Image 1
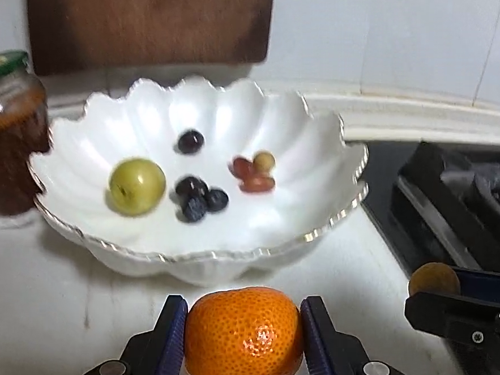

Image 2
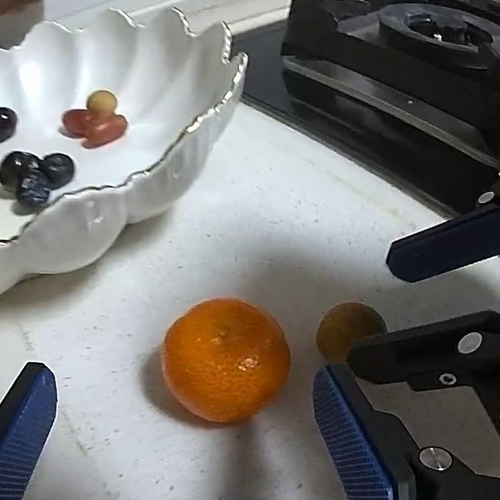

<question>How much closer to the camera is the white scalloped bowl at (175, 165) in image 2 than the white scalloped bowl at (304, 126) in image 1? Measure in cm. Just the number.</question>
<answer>17.7</answer>
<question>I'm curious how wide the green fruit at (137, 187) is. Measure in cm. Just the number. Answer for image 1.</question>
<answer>4.8</answer>
